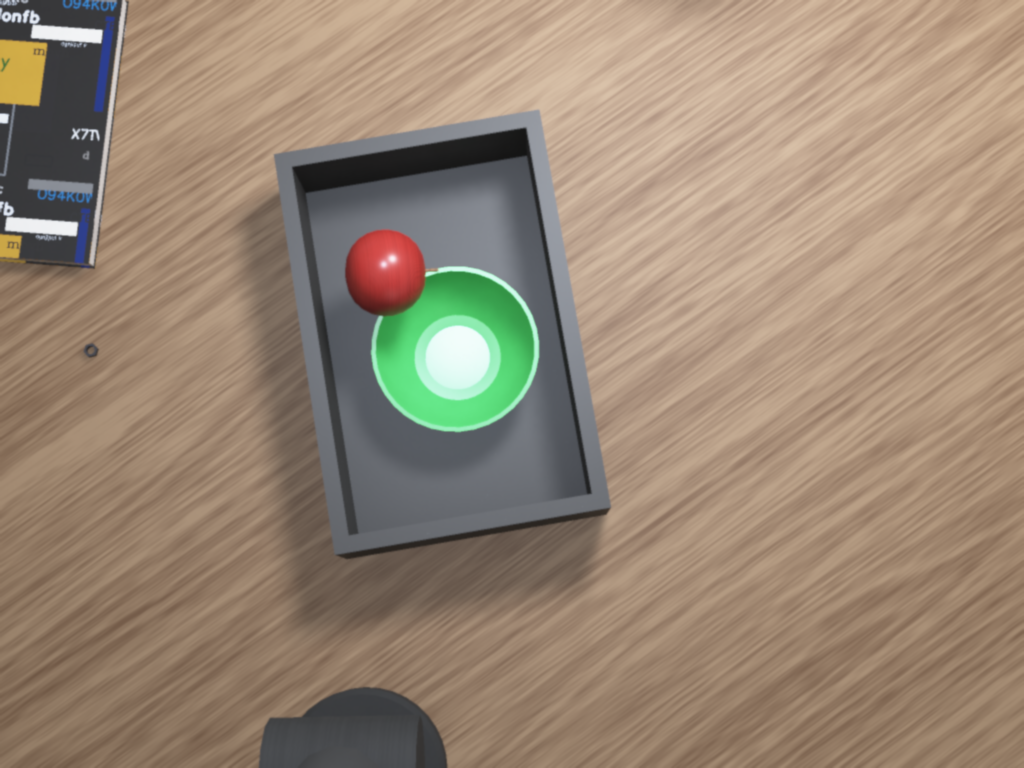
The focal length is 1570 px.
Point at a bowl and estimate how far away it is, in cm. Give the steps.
Pixel: (457, 351)
Edge pixels: (397, 407), (517, 295)
Span in pixels = √((517 - 397)² + (407 - 295)²) = 164 px
Actual span ≈ 12.3 cm
Depth = focal length · actual span / span in pixels = 1570 · 12.3 / 164 = 117.8 cm
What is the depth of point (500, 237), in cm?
122.6
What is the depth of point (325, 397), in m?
1.136
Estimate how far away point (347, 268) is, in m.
1.133
